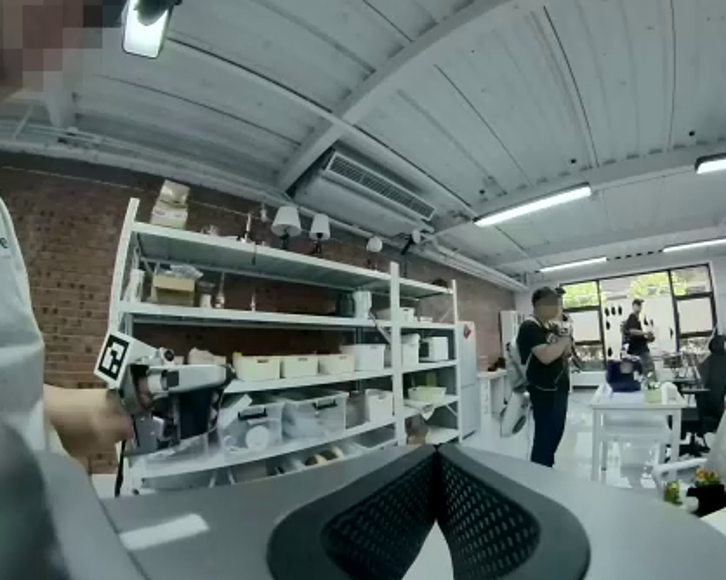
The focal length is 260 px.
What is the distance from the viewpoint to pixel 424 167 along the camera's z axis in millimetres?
2431

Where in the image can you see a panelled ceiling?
(579, 40)

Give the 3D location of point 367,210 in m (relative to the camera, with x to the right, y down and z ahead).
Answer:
(0.027, -0.818, 2.737)

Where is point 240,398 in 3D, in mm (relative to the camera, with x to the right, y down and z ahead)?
(-696, 571, 1386)

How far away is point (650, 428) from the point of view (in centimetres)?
87.1

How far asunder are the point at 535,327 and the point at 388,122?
1955 millimetres

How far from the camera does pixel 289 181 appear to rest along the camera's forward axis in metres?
2.442

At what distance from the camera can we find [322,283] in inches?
103.66

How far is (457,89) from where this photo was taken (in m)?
1.522

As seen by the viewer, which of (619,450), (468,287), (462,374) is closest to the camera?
(619,450)

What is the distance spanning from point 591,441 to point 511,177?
310.3cm

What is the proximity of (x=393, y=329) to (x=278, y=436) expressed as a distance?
1.280 metres

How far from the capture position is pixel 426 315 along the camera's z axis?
3679 millimetres

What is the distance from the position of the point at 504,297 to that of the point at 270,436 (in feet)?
18.307

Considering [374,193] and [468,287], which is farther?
[468,287]

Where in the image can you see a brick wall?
(65,256)

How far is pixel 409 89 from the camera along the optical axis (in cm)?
160.2

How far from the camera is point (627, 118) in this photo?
1.207 meters

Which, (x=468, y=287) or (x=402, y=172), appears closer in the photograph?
(x=402, y=172)
